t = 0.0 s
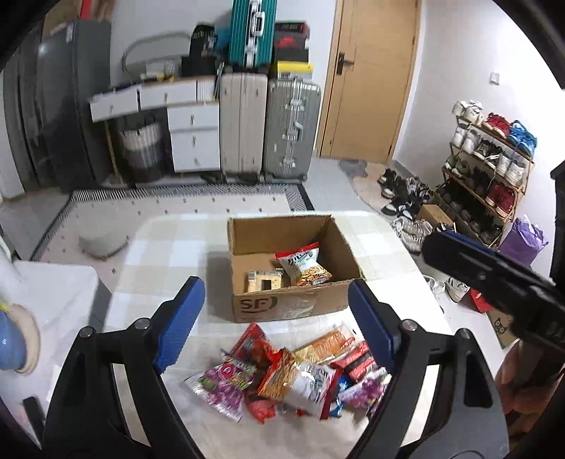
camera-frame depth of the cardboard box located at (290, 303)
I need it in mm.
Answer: 309 millimeters
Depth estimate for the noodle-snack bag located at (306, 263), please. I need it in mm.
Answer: 376 millimeters
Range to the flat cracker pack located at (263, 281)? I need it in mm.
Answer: 379 millimeters
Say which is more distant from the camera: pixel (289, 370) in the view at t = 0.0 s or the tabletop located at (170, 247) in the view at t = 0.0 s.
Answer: The tabletop located at (170, 247) in the view at t = 0.0 s
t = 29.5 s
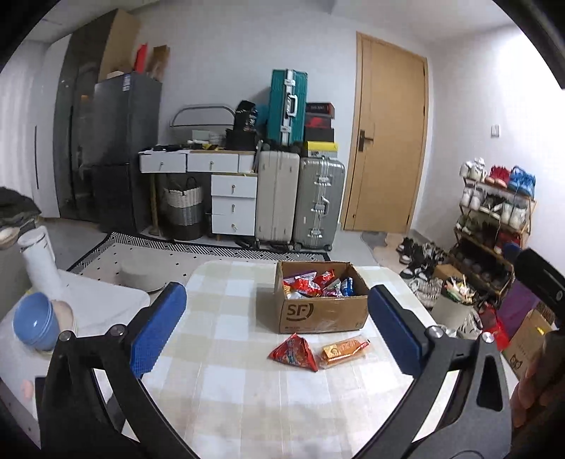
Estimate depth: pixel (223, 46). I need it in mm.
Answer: 1595 millimeters
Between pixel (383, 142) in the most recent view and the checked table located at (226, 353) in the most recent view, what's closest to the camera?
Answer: The checked table located at (226, 353) in the most recent view
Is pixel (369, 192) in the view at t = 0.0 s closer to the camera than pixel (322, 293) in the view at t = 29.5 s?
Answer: No
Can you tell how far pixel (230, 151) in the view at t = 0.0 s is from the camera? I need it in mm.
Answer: 1455 millimeters
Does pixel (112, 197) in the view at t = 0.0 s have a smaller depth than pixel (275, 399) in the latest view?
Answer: No
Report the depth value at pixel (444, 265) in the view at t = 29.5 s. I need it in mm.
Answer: 1369 millimeters
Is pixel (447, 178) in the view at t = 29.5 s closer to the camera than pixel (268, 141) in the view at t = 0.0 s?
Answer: No
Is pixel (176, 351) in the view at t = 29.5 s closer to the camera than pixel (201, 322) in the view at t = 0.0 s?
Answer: No
